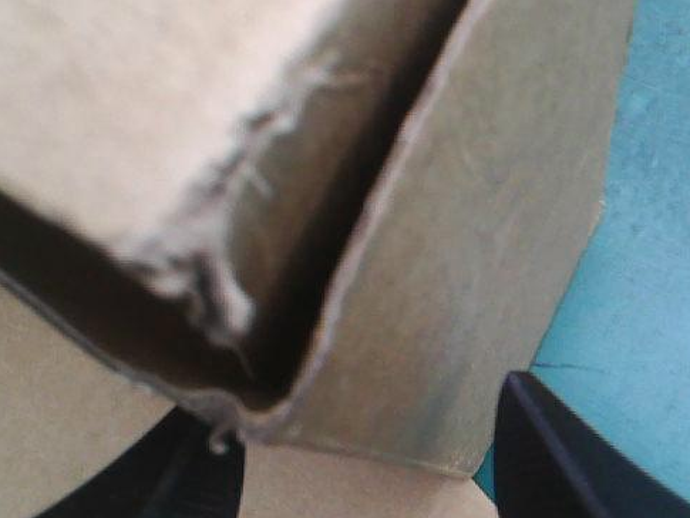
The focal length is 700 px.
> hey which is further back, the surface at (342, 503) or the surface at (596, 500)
The surface at (342, 503) is the more distant one.
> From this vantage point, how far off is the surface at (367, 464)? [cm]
Depth: 24.1 centimetres.
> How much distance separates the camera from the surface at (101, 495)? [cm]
The camera is 8.2 centimetres from the surface at (101, 495).
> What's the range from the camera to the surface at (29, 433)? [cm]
I'd estimate 28.1 centimetres.
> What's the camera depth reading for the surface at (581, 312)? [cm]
Its depth is about 23.5 centimetres.
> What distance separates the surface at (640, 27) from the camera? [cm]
25.3 centimetres or so.
